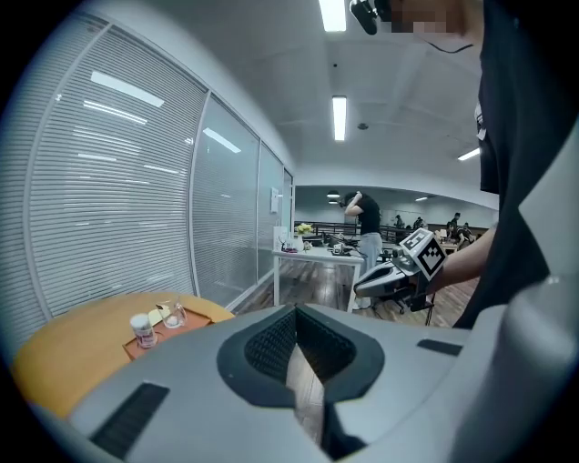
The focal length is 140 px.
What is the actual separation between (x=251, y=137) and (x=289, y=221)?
7.746 ft

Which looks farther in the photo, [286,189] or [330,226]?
[330,226]

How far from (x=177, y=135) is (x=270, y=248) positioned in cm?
221.2

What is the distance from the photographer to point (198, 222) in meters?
1.089

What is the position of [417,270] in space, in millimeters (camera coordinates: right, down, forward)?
(241, 73, 196)

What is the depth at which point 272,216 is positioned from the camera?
262.3 centimetres

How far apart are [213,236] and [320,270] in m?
2.338

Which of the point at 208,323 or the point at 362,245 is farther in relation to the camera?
the point at 362,245

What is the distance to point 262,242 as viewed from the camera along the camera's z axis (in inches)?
90.02

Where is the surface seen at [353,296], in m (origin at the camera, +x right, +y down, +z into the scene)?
(0.689, 0.697, 1.310)

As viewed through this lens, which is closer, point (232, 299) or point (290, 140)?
point (232, 299)

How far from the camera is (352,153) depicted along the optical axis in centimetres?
321.2

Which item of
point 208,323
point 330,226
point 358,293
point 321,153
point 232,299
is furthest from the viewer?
point 330,226

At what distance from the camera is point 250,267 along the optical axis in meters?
1.976

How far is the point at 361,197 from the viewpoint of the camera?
1.540 meters

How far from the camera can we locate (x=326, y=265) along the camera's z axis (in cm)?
325.6

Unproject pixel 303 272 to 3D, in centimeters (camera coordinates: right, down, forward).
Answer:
(29.7, 86.7, 280.8)

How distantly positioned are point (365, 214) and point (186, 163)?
1906 mm

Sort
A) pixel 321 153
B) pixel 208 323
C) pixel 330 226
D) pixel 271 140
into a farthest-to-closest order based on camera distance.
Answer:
pixel 330 226
pixel 321 153
pixel 271 140
pixel 208 323

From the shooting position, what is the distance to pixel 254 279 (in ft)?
6.855

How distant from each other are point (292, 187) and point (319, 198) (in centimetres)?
116.5

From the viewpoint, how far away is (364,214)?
1.538m

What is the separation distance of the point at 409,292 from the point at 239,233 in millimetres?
1730
